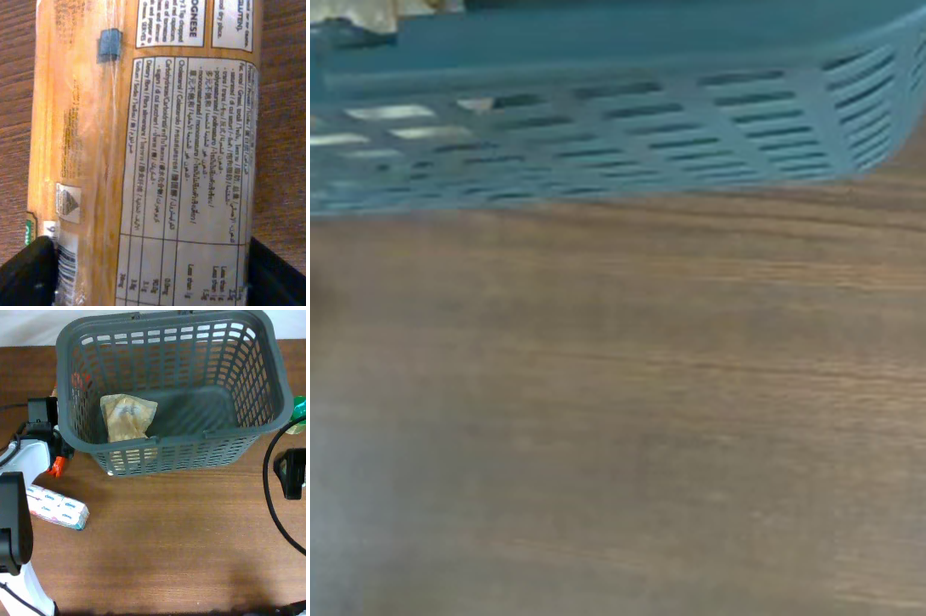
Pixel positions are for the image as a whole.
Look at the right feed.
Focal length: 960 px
> I need to know: is point (323, 7) over 30 centimetres from the camera?
yes
> How far back from the lens is point (352, 358), in cm? Tell me briefly.
About 55.2 centimetres from the camera.
> What is the depth value of point (900, 155), in cm? Tell me briefly.
Around 46.5 centimetres.
